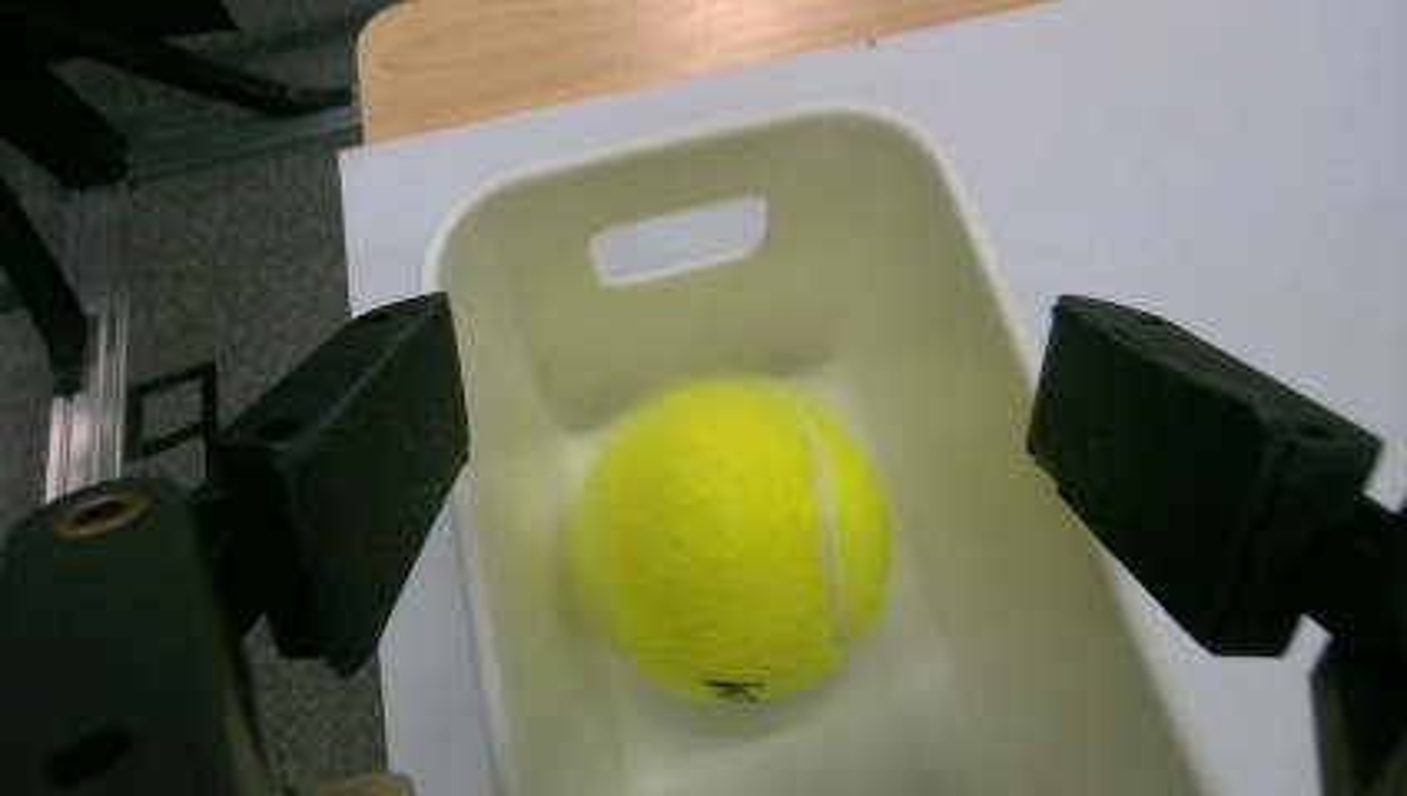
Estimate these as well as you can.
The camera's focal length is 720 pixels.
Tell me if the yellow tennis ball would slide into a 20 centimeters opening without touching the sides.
Yes.

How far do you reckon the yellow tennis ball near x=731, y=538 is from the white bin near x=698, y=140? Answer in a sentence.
The distance from the yellow tennis ball to the white bin is 8.0 centimeters.

